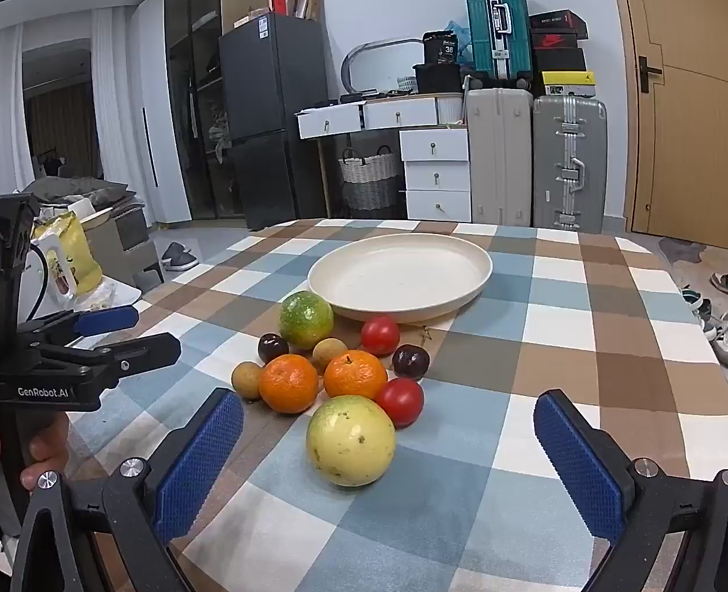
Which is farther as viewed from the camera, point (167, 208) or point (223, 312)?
point (167, 208)

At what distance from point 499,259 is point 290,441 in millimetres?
329

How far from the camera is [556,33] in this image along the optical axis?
112.6cm

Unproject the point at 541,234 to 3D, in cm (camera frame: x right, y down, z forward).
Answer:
(26.4, -9.3, 47.7)

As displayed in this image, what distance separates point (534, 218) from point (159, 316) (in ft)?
5.155

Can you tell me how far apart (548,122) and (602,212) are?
0.467 meters

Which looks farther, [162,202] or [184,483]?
[162,202]

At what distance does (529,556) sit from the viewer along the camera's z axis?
12.0 centimetres

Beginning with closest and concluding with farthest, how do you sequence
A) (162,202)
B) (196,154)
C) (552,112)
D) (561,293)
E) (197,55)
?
1. (561,293)
2. (552,112)
3. (197,55)
4. (196,154)
5. (162,202)

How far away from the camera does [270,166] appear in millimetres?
2077

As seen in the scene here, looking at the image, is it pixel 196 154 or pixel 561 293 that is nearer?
pixel 561 293

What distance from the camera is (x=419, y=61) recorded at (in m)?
1.735

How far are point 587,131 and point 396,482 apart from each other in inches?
61.04

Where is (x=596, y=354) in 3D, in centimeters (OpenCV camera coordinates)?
(18.5, 4.8, 23.6)

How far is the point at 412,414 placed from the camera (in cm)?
20.2

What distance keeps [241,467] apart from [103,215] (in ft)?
4.447

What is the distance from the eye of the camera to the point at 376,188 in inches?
72.98

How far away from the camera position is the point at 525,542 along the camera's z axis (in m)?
0.128

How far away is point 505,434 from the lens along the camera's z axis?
192 mm

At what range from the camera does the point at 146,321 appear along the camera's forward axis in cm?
39.5

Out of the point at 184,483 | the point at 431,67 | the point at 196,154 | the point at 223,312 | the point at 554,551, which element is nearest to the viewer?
the point at 184,483

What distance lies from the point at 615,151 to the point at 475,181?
90.5 centimetres

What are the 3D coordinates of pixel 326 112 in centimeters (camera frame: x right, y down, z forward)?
(-21.5, -97.7, 170.2)
